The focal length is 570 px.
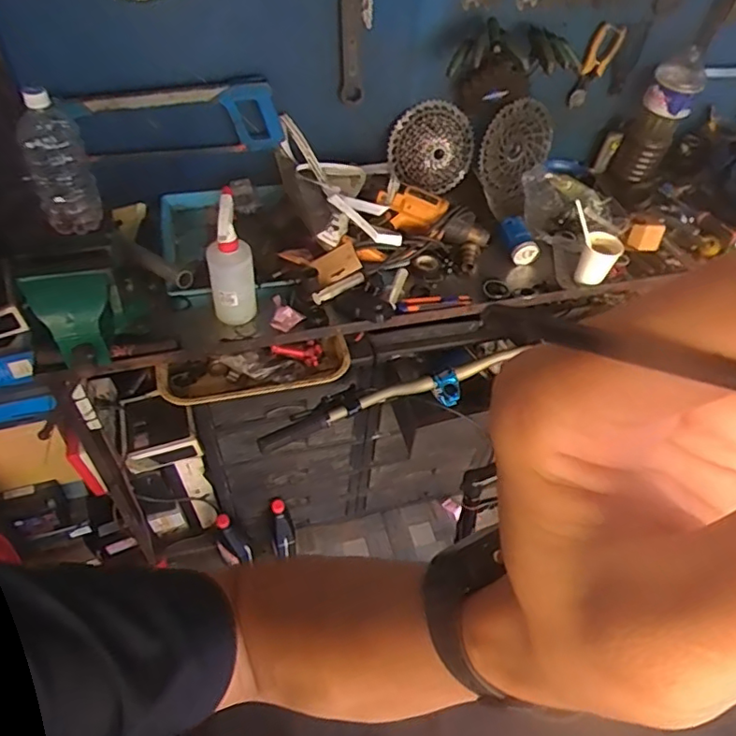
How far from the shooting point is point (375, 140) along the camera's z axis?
1309 millimetres

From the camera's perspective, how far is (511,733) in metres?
1.35

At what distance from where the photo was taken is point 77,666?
0.27 meters

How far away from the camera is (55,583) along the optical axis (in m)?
0.28

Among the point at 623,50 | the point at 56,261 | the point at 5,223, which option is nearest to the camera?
the point at 56,261

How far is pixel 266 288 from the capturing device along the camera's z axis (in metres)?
1.06

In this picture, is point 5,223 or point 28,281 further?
point 5,223

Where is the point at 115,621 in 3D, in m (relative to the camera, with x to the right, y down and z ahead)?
(-0.125, 0.125, 0.282)

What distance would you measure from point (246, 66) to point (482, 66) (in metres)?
0.44

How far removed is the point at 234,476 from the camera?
136.8 cm

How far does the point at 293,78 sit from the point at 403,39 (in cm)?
22.1

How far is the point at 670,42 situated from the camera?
1.23 metres

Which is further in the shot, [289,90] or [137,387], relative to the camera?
[137,387]

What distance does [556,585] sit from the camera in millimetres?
120

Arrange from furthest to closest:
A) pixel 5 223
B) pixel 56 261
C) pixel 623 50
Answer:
1. pixel 623 50
2. pixel 5 223
3. pixel 56 261

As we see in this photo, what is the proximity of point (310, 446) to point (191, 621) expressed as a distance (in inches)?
41.17

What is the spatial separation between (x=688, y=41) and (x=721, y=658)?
59.29 inches

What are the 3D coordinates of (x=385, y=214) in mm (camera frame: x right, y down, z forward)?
(35, -300, 1123)

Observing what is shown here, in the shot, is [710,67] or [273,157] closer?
[273,157]

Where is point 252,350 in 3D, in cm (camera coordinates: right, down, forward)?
(-21.1, -3.2, 104.1)

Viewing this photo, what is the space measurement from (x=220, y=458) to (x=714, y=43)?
142.1 cm

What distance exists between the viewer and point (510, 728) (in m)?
1.36

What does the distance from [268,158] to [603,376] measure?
115.5cm
